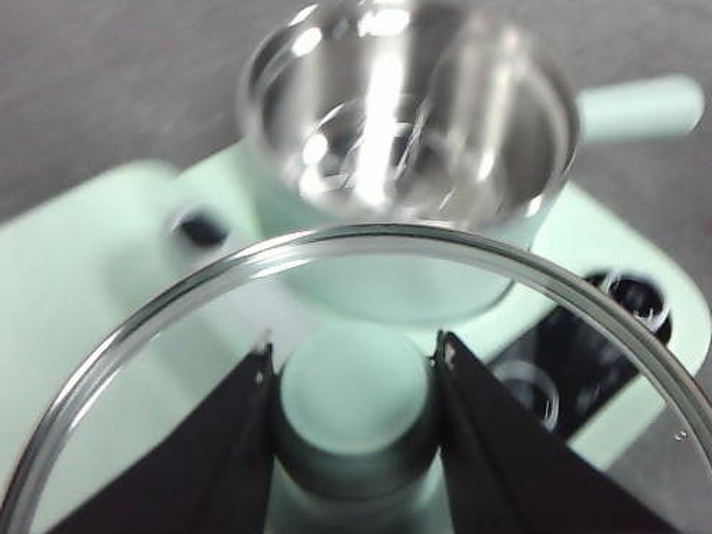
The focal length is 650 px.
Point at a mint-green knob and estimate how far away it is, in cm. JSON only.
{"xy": [356, 407], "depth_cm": 11.2}
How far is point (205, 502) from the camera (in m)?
0.077
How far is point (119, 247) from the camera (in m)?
0.308
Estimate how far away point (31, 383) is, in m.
0.267
